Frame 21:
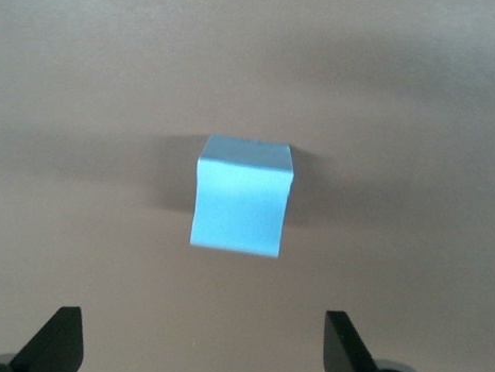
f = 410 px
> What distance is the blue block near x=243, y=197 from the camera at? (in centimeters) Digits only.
26.1
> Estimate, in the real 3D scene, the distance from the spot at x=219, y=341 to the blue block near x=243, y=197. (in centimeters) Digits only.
17.9
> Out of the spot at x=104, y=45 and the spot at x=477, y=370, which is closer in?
spot at x=104, y=45
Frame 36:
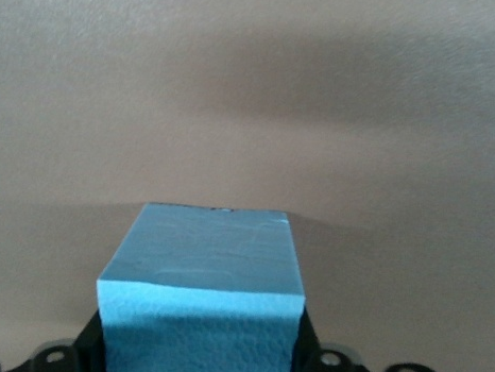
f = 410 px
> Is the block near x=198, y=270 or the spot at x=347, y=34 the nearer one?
block near x=198, y=270
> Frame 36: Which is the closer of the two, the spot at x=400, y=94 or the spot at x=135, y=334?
spot at x=135, y=334
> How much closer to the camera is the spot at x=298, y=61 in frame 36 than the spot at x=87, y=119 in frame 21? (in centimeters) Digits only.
15.1
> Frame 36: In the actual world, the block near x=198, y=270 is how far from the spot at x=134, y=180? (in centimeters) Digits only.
5.7
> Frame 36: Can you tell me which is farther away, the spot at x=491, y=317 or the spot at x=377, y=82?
spot at x=491, y=317
